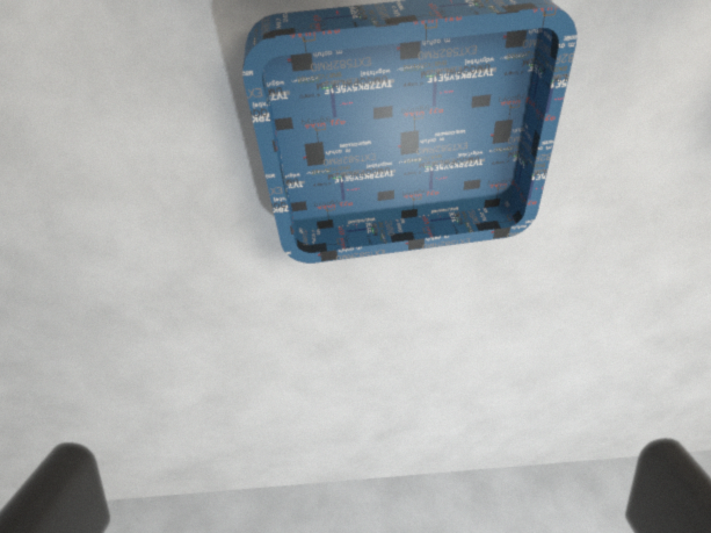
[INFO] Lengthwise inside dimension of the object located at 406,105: 14.9 cm
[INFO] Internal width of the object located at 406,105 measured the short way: 12.4 cm
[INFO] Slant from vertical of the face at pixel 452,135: 90°
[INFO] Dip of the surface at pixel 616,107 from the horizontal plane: 0°
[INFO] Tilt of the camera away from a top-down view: 43°
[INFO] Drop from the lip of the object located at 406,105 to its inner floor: 2.3 cm
